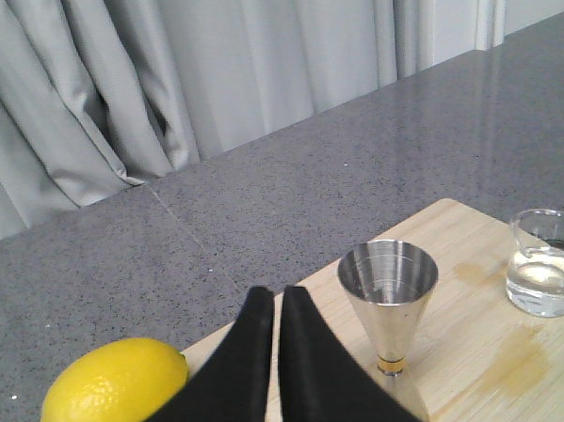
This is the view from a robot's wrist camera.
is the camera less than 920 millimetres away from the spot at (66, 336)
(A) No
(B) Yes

(B) Yes

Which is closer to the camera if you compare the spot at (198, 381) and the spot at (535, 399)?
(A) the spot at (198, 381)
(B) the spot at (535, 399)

(A) the spot at (198, 381)

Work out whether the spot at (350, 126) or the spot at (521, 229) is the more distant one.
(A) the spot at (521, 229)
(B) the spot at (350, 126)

(B) the spot at (350, 126)

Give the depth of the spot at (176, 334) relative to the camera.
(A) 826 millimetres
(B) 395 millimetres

(B) 395 millimetres

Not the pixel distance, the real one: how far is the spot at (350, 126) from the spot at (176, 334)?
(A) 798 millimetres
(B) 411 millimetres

(B) 411 millimetres

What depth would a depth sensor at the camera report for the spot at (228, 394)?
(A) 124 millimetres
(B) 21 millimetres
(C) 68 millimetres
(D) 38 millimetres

(C) 68 millimetres

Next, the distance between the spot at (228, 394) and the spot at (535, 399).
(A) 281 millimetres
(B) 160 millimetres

(A) 281 millimetres

